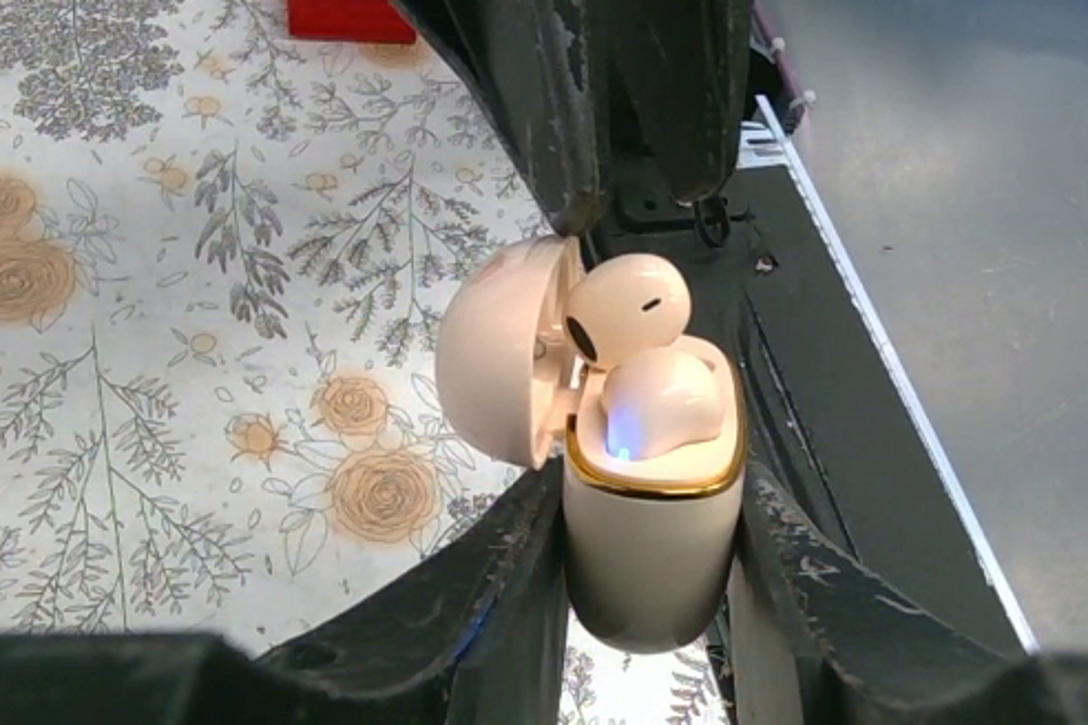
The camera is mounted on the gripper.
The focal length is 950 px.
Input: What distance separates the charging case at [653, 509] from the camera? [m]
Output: 0.109m.
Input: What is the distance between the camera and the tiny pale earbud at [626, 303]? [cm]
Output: 12.8cm.
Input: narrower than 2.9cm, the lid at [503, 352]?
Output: Yes.
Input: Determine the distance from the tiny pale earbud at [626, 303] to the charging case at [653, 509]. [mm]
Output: 31mm.
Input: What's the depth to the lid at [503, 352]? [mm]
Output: 113mm.
